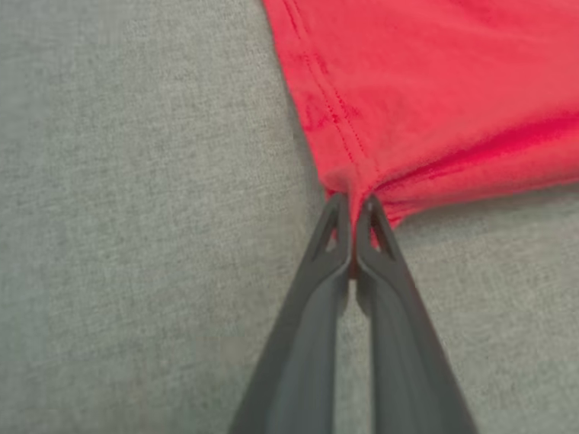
Q1. what's the real distance the red jersey at <501, 59> to the spot at pixel <278, 35>
A1. 107 mm.

Q2. Distance, the spot at pixel <385, 138> to the spot at pixel <100, 262>?
A2. 110 mm.

Q3. Is the spot at pixel <100, 262> at a shallower depth than the red jersey at <501, 59>? True or false?
A3. True.

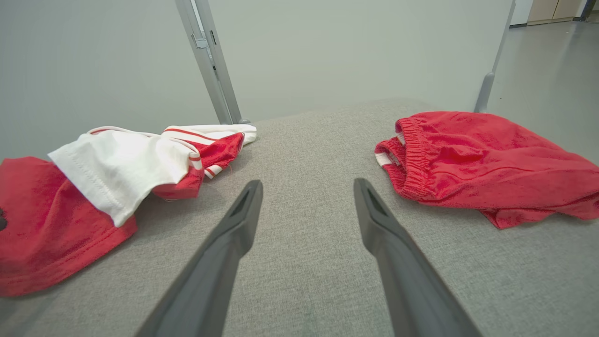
Q4. what's the real distance the grey fabric-covered table at <299, 150> to the plain pale wall at <351, 47>
A4. 502 mm.

Q5. Distance, the spot at pixel <296, 173> to the spot at pixel <286, 298>?
A5. 136 mm.

Q6. Is the spot at pixel <286, 298> at a shallower depth than the grey fabric-covered table at <299, 150>? True or false?
A6. True.

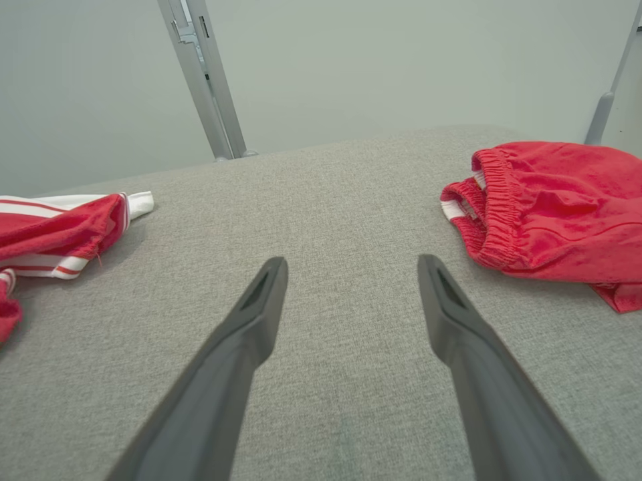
Q7. what's the real distance the spot at pixel <404, 26> to the metal post at <200, 83>
A7. 396 mm.

Q8. Distance, the spot at pixel <390, 431> to the spot at pixel <23, 154>?
A8. 807 mm.

Q9. Is the spot at pixel <390, 431> at a shallower depth than the spot at pixel <23, 154>? True or false?
A9. True.

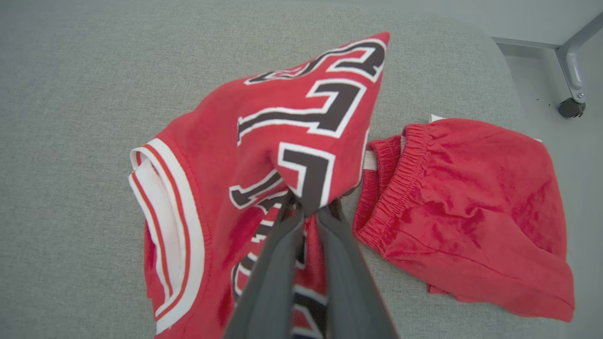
Q10. what's the real distance the spot at pixel <518, 271> to the spot at pixel <413, 246>
A10. 77 mm.

Q11. Distance, the spot at pixel <413, 152> to the spot at pixel <206, 15>?
A11. 293 mm.

Q12. Is the spot at pixel <413, 152> at a shallower depth than the spot at pixel <461, 108>? True or false?
A12. True.

